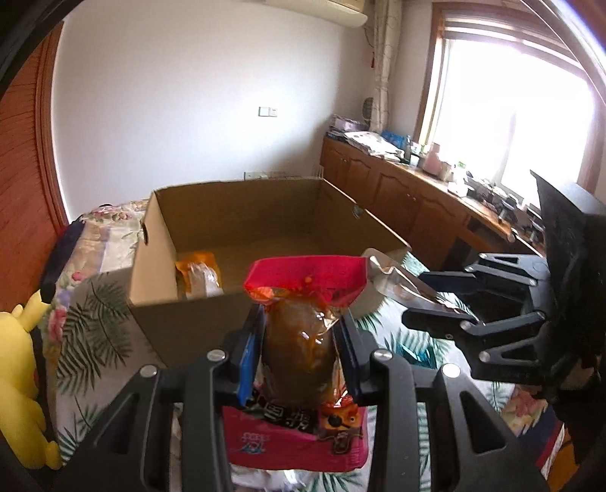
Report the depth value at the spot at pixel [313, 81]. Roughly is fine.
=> Maybe 1.7 m.
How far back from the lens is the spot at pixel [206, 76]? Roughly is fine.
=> It's 1.3 m away.
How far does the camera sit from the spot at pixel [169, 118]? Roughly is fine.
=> Roughly 1.4 m.
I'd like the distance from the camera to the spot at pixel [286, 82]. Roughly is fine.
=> Looks like 1.6 m.
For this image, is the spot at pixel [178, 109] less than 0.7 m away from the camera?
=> Nope.
